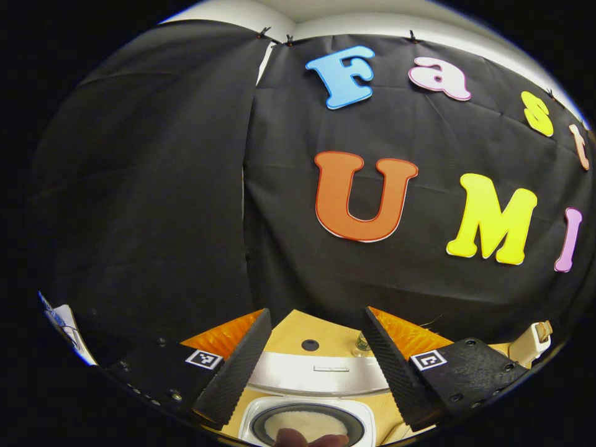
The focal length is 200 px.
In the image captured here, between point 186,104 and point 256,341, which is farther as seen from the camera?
point 186,104

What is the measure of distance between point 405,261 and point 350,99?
0.61m

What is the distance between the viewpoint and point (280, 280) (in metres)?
0.70

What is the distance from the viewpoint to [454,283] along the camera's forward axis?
1.442 ft

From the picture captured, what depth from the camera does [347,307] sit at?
1.939ft

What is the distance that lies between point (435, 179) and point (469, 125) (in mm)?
248

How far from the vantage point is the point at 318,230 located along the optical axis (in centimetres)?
60.3

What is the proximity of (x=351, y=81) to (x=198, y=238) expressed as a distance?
788 millimetres

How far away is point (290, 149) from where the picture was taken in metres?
0.61

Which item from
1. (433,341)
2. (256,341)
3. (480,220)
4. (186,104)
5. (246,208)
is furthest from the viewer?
(246,208)

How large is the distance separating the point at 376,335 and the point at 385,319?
0.66 inches

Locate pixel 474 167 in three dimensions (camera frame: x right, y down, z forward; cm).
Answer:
(49.8, -19.0, 37.6)

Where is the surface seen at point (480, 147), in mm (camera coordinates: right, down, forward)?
(523, -265, 348)

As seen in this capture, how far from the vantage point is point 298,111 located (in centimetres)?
58.7

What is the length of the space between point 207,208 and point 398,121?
672 mm

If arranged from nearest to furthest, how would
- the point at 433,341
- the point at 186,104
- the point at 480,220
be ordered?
the point at 433,341 → the point at 480,220 → the point at 186,104

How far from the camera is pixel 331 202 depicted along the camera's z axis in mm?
576

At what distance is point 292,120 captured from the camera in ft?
1.97

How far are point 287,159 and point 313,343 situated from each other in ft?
2.15

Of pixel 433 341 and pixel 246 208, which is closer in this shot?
pixel 433 341

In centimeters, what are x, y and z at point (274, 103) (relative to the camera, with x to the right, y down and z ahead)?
(-10.6, -50.0, 60.5)

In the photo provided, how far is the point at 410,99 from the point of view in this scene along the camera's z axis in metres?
0.42
